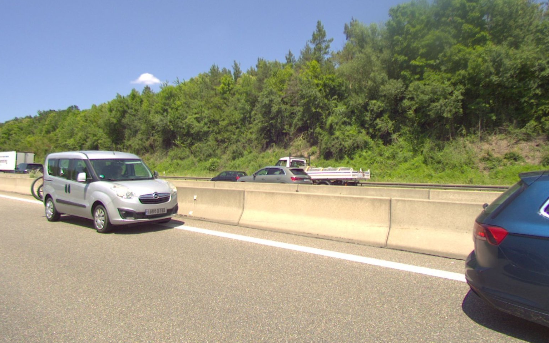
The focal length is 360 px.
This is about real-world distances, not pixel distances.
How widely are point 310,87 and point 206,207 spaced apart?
34.0 meters

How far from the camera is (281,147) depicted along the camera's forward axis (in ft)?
149

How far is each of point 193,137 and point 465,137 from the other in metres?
38.1

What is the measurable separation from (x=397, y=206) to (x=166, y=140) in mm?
59298

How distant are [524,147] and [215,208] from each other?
97.1 ft

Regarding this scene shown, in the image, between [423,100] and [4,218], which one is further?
[423,100]

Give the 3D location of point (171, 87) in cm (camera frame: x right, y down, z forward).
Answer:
(-2099, -1654, 7103)

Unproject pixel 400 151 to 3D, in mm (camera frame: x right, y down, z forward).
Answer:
(11988, -1881, 34417)

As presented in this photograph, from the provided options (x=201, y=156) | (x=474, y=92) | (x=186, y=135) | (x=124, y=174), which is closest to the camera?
(x=124, y=174)

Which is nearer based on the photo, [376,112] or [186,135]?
[376,112]

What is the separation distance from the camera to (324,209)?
701 centimetres

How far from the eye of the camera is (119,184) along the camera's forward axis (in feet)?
25.5

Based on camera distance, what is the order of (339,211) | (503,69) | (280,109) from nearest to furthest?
(339,211)
(503,69)
(280,109)

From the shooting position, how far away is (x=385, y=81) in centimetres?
3662

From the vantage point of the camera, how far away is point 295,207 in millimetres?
7495

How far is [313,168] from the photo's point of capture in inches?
657

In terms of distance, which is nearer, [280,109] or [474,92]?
[474,92]

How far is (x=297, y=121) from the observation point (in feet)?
145

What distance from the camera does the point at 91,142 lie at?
238 ft

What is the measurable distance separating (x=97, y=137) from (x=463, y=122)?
66980mm

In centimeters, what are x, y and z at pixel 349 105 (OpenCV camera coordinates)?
(818, -710, 3931)

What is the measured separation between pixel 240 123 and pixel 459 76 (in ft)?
93.8

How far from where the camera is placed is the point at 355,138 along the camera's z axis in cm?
3676
